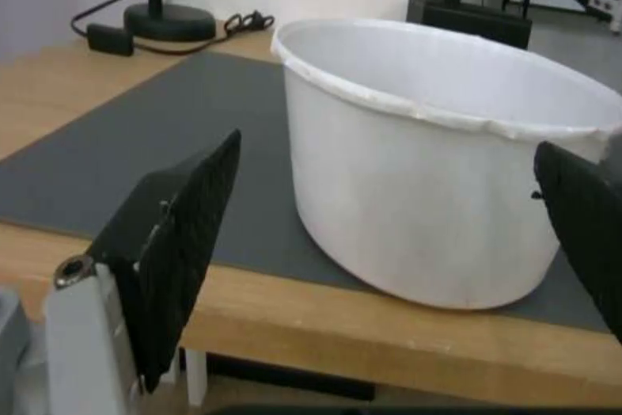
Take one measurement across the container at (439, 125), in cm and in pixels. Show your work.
Actual span ≈ 21.2 cm
Opposite edges: (390, 292), (466, 35)
Span in the image = sqrt((466 - 390)^2 + (292 - 35)^2) = 268 px
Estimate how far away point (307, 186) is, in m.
0.241
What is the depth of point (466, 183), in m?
0.188
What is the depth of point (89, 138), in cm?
32.2
